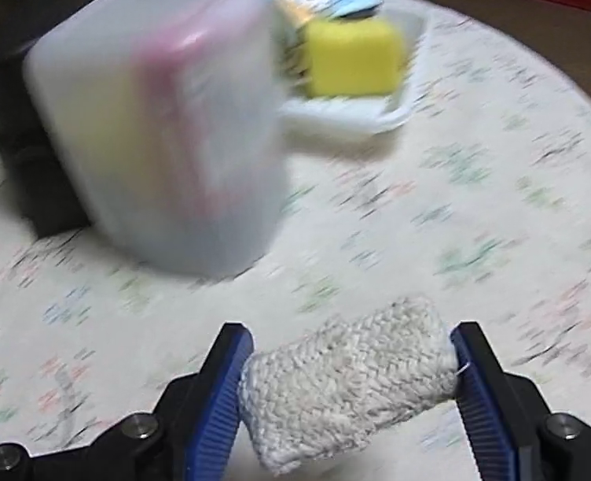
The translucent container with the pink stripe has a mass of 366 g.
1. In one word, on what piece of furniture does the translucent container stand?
Table
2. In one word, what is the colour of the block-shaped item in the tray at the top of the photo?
Yellow
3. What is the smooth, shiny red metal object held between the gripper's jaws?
It is whitish and woven, not red metal.
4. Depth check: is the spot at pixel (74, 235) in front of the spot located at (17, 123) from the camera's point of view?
No
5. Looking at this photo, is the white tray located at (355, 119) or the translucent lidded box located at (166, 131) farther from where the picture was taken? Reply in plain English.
Depth comparison of the white tray located at (355, 119) and the translucent lidded box located at (166, 131): the farther is the white tray.
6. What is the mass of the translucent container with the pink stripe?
366 g
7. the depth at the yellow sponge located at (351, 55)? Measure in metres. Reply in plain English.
The camera is separated from the yellow sponge located at (351, 55) by 0.313m.
